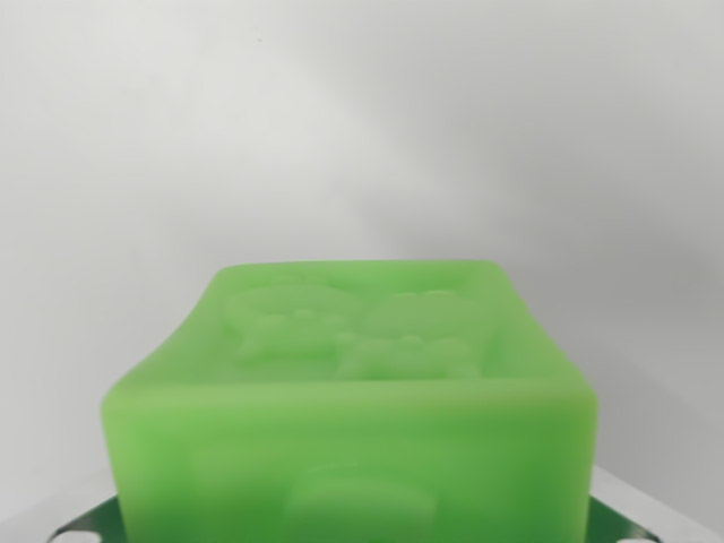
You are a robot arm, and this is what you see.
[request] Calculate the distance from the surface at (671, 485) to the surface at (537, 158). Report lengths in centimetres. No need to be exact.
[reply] 15
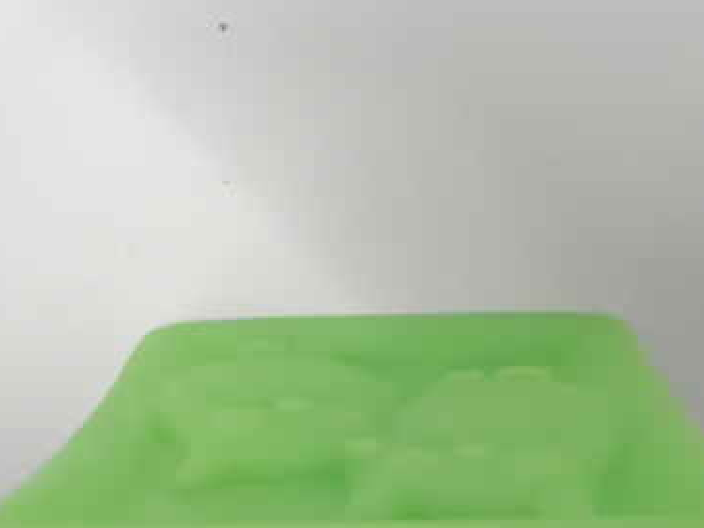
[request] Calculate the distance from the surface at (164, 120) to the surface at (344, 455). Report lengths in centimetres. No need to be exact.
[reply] 5
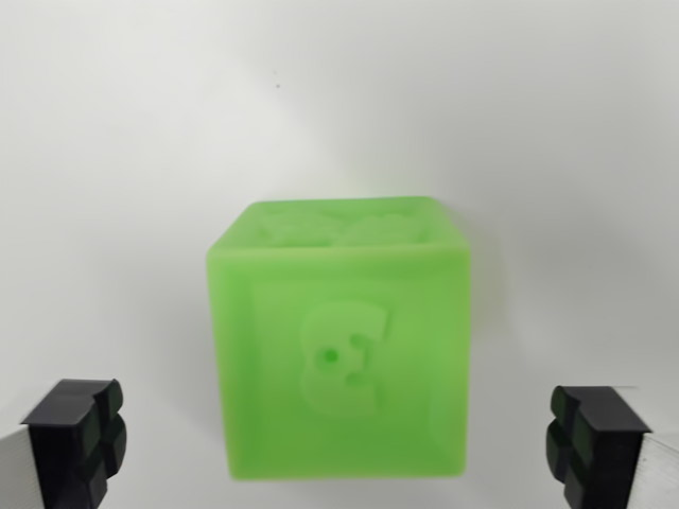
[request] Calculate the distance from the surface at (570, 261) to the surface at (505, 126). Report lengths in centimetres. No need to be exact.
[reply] 5
